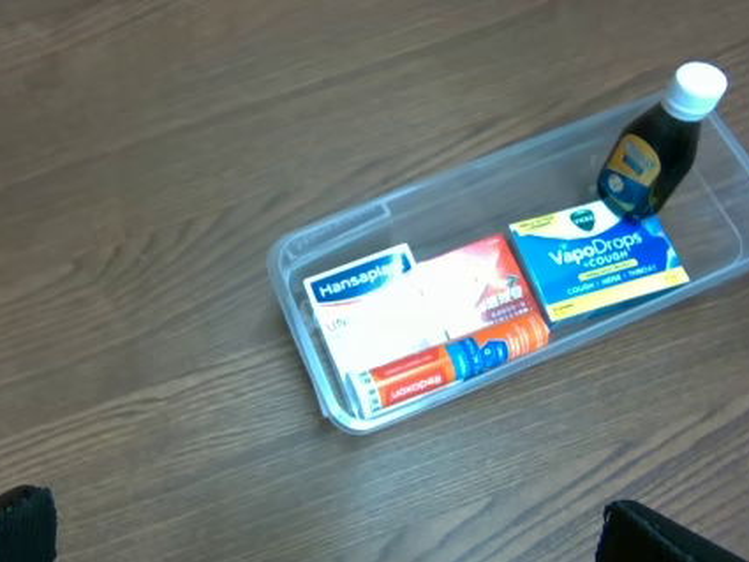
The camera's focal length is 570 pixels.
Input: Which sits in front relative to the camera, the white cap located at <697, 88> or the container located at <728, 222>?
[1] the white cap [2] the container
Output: [1]
